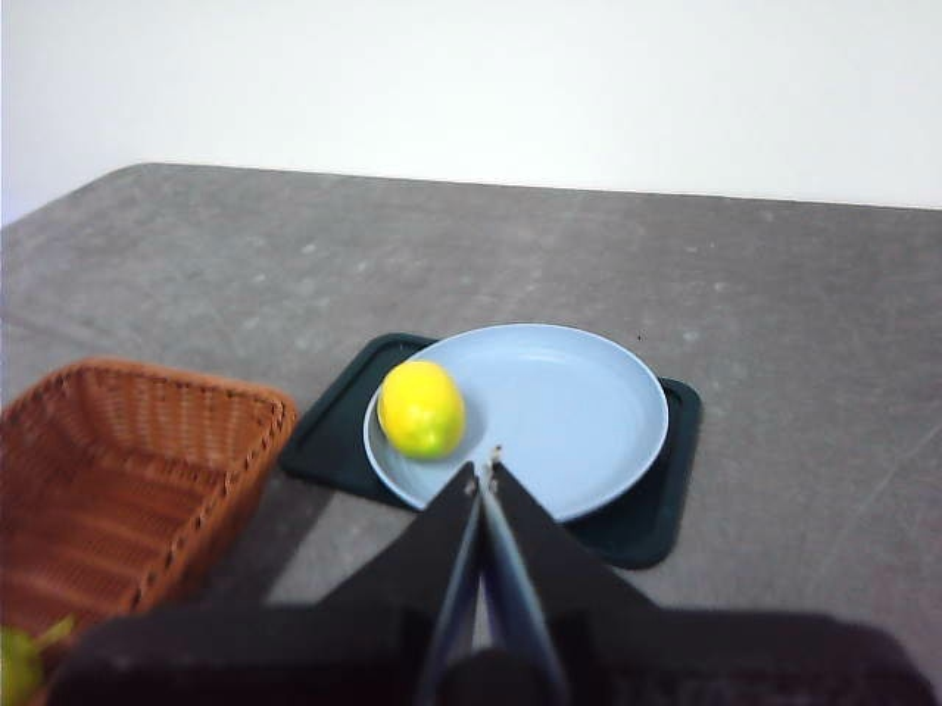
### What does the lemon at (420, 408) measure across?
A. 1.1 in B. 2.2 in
B

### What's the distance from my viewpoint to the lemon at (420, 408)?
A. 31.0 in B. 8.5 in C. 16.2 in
C

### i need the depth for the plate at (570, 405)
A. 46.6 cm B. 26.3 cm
A

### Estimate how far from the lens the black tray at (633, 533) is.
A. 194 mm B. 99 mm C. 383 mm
C

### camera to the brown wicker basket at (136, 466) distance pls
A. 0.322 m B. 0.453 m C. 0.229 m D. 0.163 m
B

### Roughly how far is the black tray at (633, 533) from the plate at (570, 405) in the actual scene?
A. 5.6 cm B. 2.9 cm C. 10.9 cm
C

